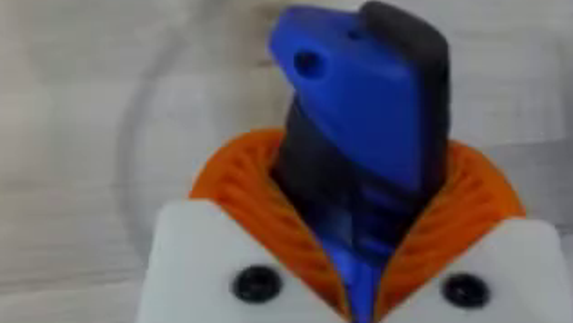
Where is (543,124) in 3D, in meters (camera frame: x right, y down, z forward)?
(0.122, -0.018, 0.306)

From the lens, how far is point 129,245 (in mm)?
321

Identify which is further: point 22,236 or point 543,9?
point 22,236

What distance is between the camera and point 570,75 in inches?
11.85

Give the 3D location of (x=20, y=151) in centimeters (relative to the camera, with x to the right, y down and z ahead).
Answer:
(-12.0, -0.5, 31.4)

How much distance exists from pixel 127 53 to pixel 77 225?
84mm

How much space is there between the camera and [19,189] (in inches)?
12.50

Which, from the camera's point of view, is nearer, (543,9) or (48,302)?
(543,9)

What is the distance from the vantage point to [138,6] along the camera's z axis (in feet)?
0.986

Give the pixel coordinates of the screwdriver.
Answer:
[365,109]

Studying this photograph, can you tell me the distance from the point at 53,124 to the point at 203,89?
7.0cm

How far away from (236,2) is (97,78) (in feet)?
0.236

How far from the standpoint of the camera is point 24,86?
309 mm

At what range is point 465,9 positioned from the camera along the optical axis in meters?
0.297

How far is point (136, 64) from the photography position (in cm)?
30.5

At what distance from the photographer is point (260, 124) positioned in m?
0.309

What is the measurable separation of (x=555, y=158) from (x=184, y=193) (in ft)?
0.579
